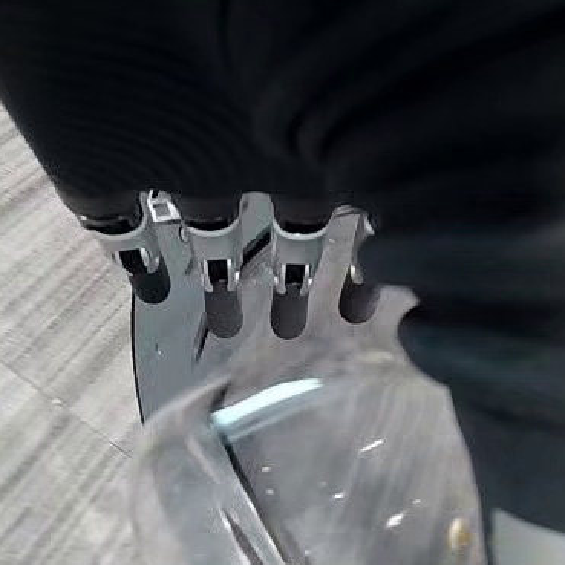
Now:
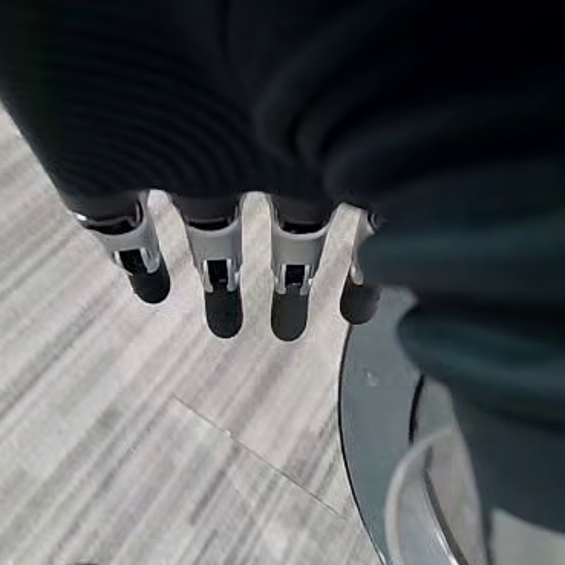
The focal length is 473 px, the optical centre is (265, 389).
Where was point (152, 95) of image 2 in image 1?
on the gripper
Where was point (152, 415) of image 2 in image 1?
out of view
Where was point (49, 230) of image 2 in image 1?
out of view
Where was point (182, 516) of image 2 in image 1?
out of view
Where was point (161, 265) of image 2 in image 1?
on the gripper
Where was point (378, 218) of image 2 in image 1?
on the gripper
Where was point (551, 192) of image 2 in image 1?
on the gripper
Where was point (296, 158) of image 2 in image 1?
on the gripper
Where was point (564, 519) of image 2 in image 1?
on the gripper
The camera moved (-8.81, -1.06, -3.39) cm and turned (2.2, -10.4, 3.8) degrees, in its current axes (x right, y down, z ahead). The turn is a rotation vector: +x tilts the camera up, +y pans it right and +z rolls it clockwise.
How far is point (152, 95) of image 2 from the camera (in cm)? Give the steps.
Match in image 1: it moves with the camera, so can't triangulate
Depth by eye ≈ 6.8 cm
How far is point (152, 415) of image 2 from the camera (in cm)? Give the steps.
Match in image 1: out of view, so can't triangulate
Depth by eye ≈ 58.8 cm
